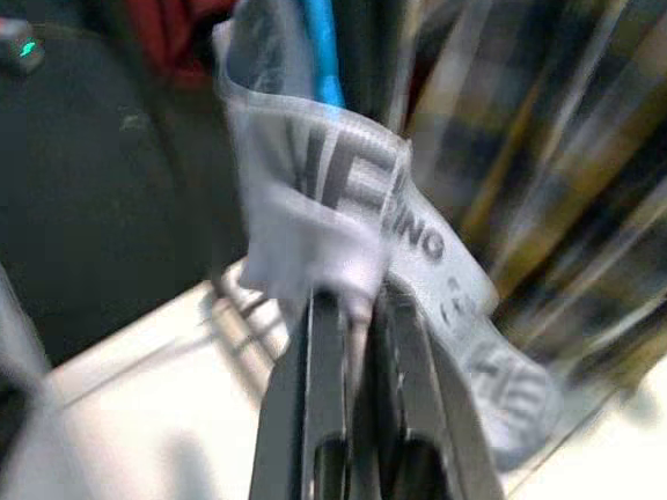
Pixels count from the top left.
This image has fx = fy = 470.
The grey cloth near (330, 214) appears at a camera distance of 0.095 meters.
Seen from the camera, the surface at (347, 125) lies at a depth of 0.094 meters.
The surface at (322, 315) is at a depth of 0.082 meters.
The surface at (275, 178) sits 0.106 meters from the camera.
